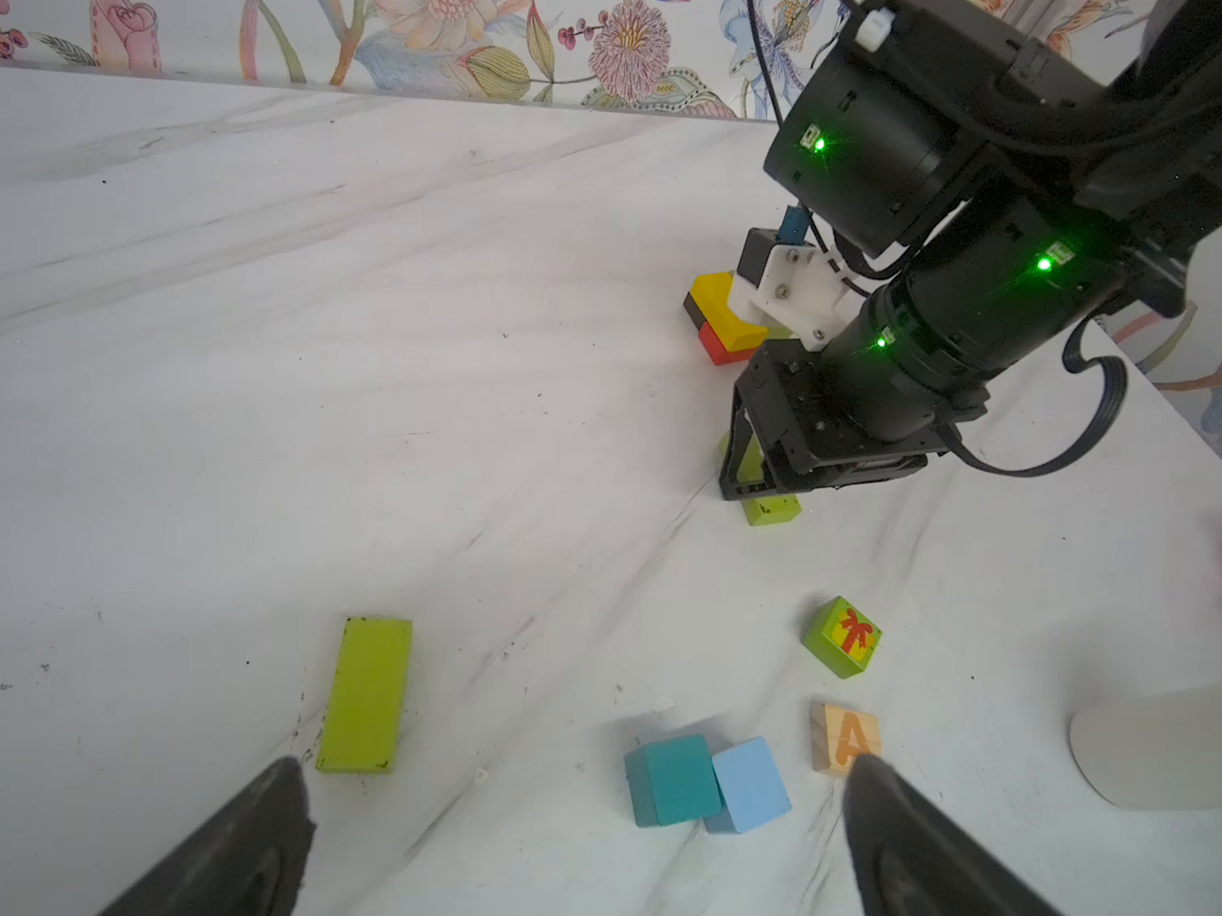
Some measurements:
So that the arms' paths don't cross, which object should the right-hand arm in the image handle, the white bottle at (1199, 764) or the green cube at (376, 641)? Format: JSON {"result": "the white bottle"}
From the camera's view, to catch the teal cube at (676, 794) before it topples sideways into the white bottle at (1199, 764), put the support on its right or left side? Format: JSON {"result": "right"}
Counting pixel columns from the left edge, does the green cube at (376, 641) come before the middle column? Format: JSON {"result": "yes"}
